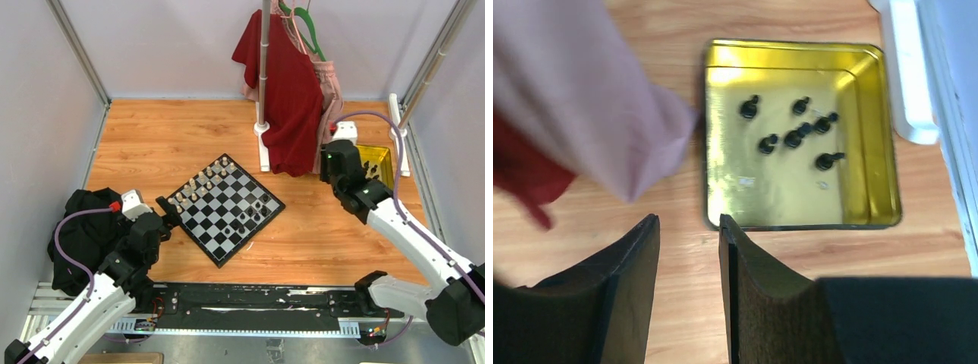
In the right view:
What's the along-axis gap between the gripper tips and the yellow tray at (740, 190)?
12 cm

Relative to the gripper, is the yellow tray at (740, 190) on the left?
no

